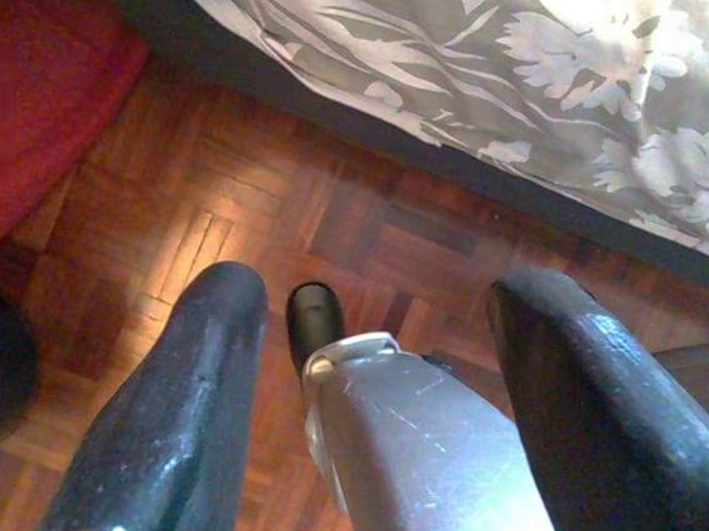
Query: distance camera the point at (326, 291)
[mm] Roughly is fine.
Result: 655
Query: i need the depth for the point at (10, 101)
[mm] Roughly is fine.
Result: 472
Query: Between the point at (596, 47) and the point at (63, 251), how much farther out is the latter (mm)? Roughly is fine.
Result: 342
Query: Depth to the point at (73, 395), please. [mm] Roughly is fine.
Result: 622
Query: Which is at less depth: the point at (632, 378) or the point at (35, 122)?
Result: point at (632, 378)
